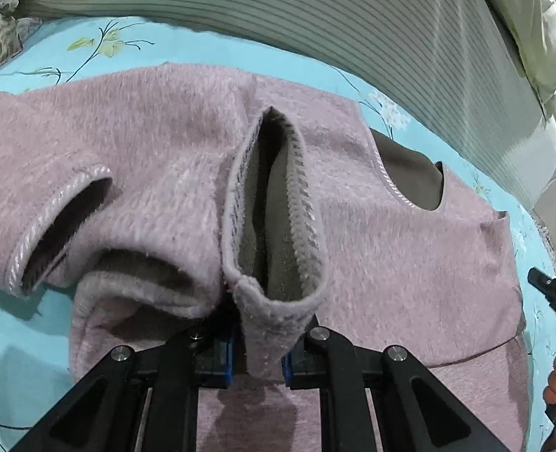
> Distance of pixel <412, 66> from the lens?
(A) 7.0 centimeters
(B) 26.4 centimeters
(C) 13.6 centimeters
(B)
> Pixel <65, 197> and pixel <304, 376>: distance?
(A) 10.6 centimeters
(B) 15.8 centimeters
(A)
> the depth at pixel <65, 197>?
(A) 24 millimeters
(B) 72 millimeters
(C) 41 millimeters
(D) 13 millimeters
(B)
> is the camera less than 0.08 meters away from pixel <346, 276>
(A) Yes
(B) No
(B)
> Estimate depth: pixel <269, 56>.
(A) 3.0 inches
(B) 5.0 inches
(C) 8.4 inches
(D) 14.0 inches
(C)
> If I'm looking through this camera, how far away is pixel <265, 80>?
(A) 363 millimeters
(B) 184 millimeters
(B)
